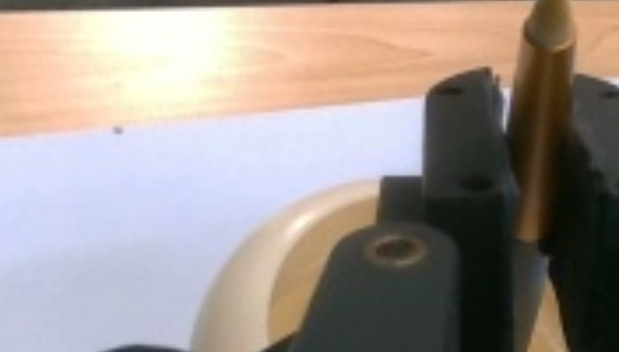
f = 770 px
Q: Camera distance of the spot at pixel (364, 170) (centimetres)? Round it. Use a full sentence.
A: Looking through the camera, the spot at pixel (364, 170) is about 32 centimetres away.
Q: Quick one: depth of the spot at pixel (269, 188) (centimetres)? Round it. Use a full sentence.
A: Measured from the camera, the spot at pixel (269, 188) is 31 centimetres away.
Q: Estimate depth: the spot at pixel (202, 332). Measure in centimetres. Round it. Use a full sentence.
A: In this image, the depth of the spot at pixel (202, 332) is roughly 16 centimetres.
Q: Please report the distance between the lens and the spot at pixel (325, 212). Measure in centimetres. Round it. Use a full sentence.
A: The spot at pixel (325, 212) appears at a camera distance of 17 centimetres.
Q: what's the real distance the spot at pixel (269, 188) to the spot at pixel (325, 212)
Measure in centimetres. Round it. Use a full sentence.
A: The segment joining the spot at pixel (269, 188) and the spot at pixel (325, 212) has a length of 13 centimetres.
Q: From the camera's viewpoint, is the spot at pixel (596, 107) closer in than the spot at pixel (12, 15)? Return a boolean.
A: true
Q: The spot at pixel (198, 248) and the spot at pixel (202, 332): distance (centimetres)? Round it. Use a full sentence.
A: The actual distance between the spot at pixel (198, 248) and the spot at pixel (202, 332) is close to 12 centimetres.
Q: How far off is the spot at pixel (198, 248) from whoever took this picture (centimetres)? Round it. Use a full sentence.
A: The estimated depth of the spot at pixel (198, 248) from the camera is 28 centimetres.
